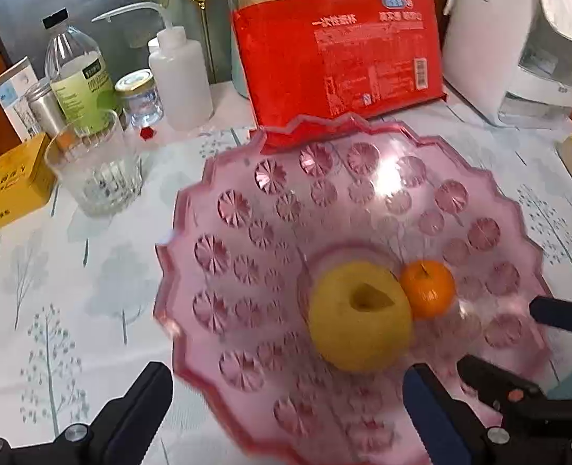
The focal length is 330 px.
### How far does the camera sit from the pink plastic fruit dish located at (233, 218) in m?
The estimated depth of the pink plastic fruit dish located at (233, 218) from the camera is 0.244 metres.

### Checking: how far is the yellow pear located at (357, 318) from my camera right now in m?
The camera sees the yellow pear located at (357, 318) at a depth of 0.176 metres.

### Judging by depth only, is pixel (84, 124) nearer to the viewer than pixel (456, 220)? (Y/N)
N.

### Can you tell how far pixel (360, 92) is from the camera in m?
Relative to the camera, pixel (360, 92) sits at a depth of 0.325 metres.

### What is the depth value of pixel (432, 325) in m?
Pixel (432, 325) sits 0.224 metres from the camera.

### Estimate the camera's range to pixel (337, 36). [m]
The estimated depth of pixel (337, 36) from the camera is 0.281 metres.

### What distance is pixel (19, 286) from the camera at in m?
The camera sees pixel (19, 286) at a depth of 0.258 metres.

### Between the pink plastic fruit dish located at (233, 218) and the yellow pear located at (357, 318), what's the distance in m?
The distance of the pink plastic fruit dish located at (233, 218) from the yellow pear located at (357, 318) is about 0.121 metres.

